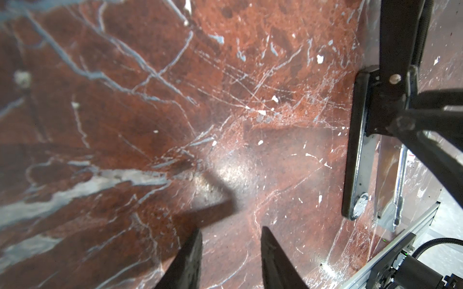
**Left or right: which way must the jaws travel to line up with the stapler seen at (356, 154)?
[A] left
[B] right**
[B] right

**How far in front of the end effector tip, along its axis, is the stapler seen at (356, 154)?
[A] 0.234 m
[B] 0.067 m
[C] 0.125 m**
[B] 0.067 m

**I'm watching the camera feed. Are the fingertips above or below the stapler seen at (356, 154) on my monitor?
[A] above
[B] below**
[B] below

